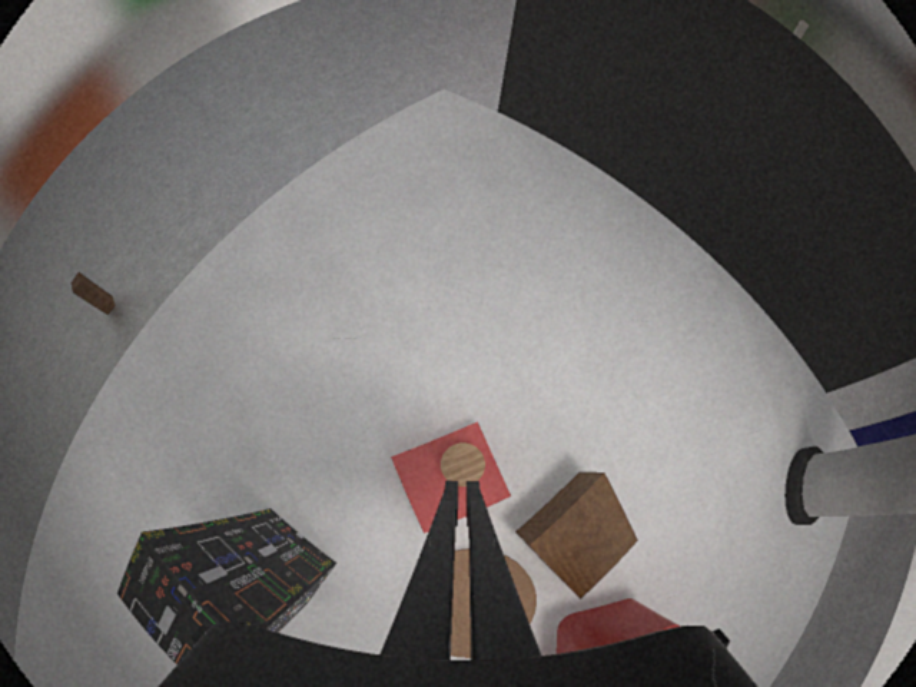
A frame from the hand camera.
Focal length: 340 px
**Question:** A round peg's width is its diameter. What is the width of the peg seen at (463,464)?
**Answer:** ~2.8 cm

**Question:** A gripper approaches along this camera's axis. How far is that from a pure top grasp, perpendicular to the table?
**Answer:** ~20 degrees

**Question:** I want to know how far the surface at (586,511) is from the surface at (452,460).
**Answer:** ~9.0 cm

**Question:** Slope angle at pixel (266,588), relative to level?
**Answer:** ~90 degrees

